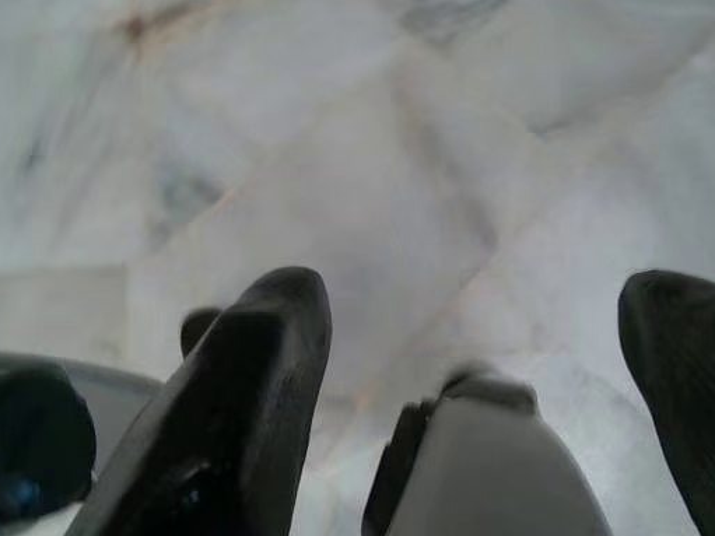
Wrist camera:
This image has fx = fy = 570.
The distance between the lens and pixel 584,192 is 61.7 centimetres.
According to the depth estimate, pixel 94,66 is 78.3 centimetres from the camera.
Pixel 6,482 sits 30.8 centimetres from the camera.
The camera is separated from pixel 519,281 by 61.9 centimetres.
